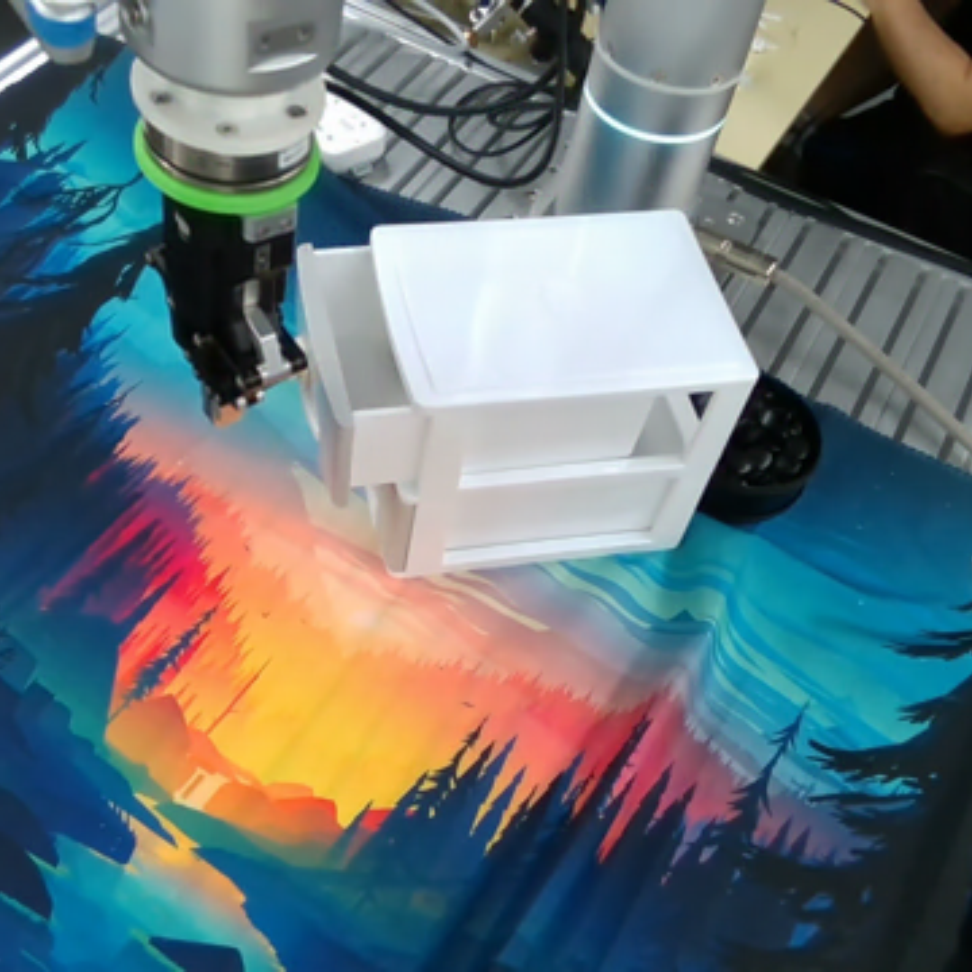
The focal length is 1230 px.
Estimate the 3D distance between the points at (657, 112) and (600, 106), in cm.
5.5
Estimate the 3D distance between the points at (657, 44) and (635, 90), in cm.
4.6
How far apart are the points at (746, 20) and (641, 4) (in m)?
0.08
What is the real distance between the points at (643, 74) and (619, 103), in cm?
3.9
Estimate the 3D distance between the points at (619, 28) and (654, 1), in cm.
4.4
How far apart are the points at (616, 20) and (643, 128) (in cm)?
9.0
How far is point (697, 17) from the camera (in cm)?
93.8
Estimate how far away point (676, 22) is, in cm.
94.6
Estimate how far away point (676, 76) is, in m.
0.98
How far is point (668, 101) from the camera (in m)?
1.00
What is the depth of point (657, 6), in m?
0.95
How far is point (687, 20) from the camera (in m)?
0.94
